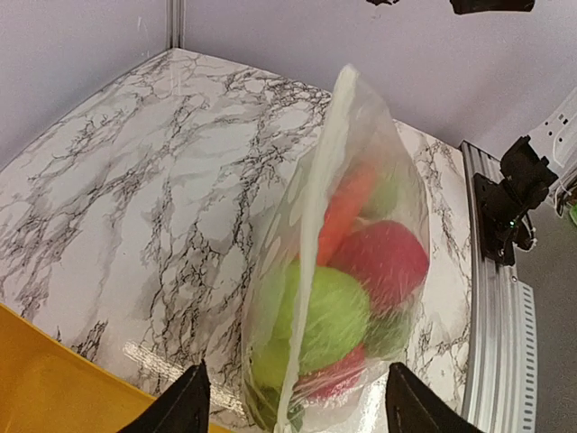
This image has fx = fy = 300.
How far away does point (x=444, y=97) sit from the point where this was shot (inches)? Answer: 21.3
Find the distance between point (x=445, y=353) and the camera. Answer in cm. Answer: 29.8
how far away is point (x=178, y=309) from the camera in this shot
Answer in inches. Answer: 10.9
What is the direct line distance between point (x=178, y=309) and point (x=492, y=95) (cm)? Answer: 66.3
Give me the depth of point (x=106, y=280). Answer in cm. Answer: 27.5
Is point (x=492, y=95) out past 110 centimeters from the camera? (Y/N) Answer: N
